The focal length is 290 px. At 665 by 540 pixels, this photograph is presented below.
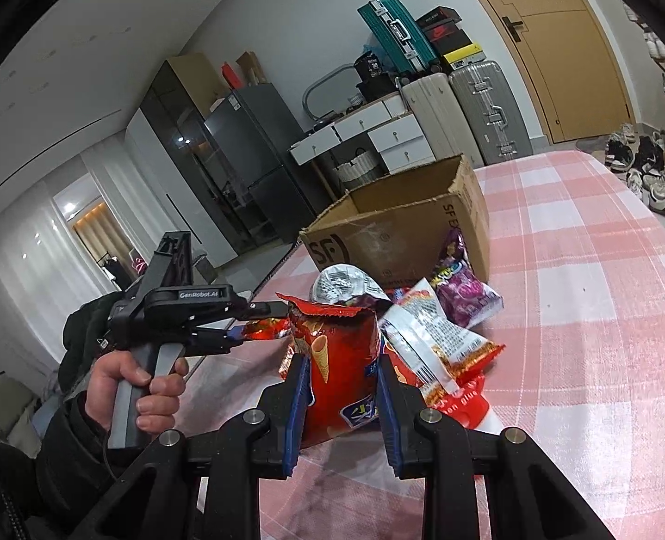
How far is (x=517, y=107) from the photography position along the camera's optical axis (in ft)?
3.92

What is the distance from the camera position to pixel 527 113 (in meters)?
1.51

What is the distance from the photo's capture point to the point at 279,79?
210.6cm

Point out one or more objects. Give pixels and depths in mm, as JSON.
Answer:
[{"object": "red cone-snack bag", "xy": [341, 367], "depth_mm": 108}]

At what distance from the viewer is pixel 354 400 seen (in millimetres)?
106

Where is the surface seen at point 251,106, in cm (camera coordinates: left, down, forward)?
(64.7, -132.4, 194.9)

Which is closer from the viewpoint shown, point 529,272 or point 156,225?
point 529,272

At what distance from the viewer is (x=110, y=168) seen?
100.69 inches

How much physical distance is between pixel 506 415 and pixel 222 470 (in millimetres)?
172

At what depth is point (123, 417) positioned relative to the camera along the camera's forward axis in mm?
163

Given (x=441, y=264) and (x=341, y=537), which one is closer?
(x=341, y=537)

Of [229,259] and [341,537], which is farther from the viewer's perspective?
[229,259]

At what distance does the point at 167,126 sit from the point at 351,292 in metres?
3.14

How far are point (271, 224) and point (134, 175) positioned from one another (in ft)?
6.73

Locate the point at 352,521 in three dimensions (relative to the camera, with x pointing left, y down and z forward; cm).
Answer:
(-1.2, 16.0, 12.9)

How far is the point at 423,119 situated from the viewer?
1.53 metres

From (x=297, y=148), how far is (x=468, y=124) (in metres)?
1.22

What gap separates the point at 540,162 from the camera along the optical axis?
400mm
